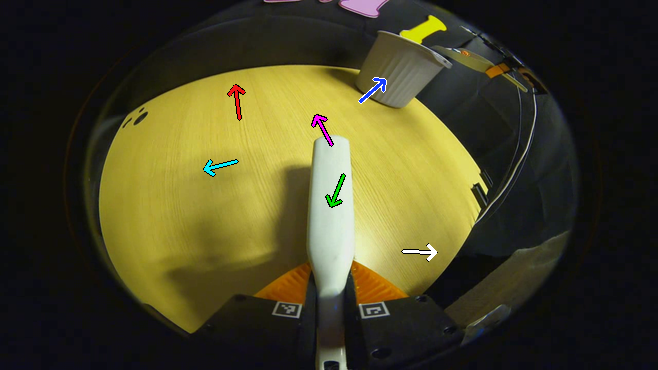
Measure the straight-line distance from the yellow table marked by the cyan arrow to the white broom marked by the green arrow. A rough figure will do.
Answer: About 16 centimeters.
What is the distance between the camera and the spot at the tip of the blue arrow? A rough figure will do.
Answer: Close to 25 centimeters.
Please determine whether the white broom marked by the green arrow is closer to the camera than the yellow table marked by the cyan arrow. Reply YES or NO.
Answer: YES
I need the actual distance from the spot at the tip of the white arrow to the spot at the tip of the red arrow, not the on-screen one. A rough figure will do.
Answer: Estimated: 49 centimeters.
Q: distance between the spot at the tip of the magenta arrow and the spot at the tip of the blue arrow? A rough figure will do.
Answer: Close to 18 centimeters.
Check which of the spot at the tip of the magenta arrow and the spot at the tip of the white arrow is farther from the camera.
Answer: The spot at the tip of the magenta arrow is further away.
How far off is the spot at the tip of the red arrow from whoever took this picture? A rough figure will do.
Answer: It's roughly 23 centimeters from the lens.
